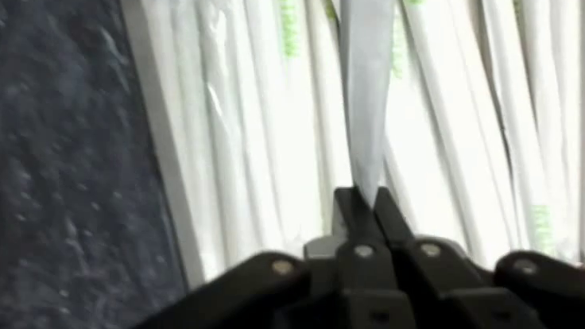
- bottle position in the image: not in frame
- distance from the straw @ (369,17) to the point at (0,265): 144 mm
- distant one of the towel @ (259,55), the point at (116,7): not in frame
